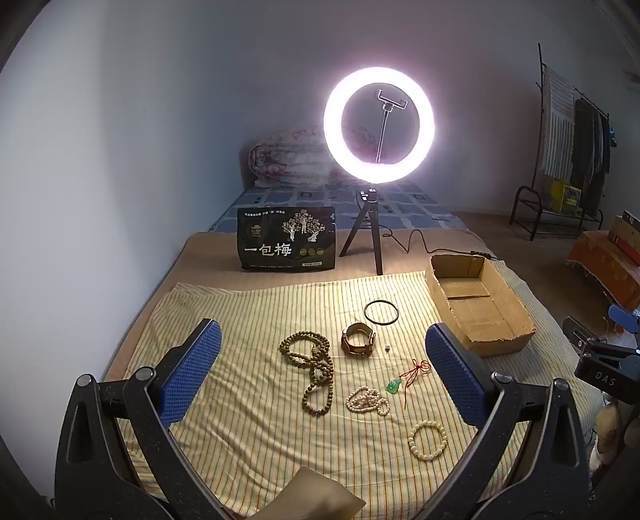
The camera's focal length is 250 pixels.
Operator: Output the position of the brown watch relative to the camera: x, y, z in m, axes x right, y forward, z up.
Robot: (0.068, 0.410, -0.155)
